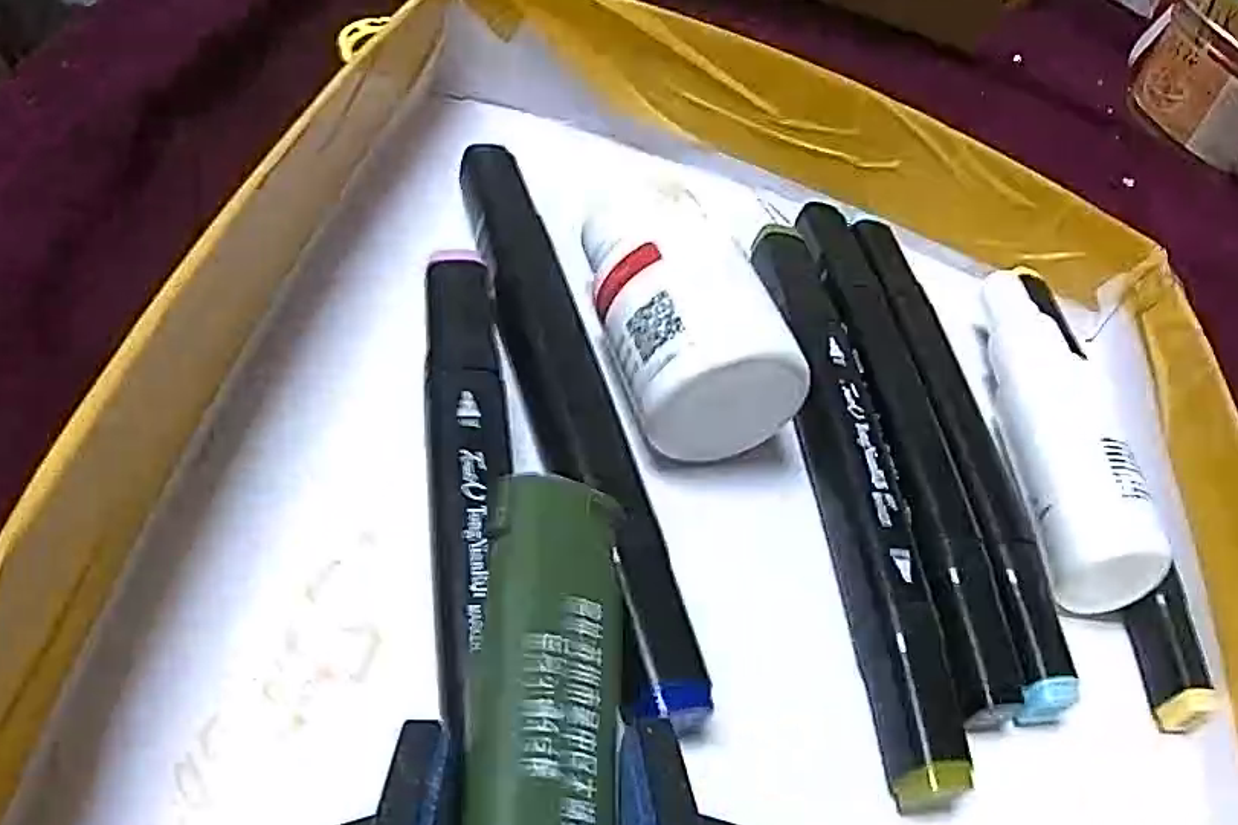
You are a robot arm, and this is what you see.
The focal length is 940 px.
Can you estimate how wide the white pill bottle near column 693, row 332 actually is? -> 3.2 cm
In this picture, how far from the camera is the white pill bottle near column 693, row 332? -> 16.7 cm
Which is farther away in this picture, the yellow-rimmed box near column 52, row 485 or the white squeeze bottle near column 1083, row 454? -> the white squeeze bottle
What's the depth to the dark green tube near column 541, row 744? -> 11.6 cm
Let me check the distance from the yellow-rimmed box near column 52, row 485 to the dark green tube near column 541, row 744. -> 6.9 cm
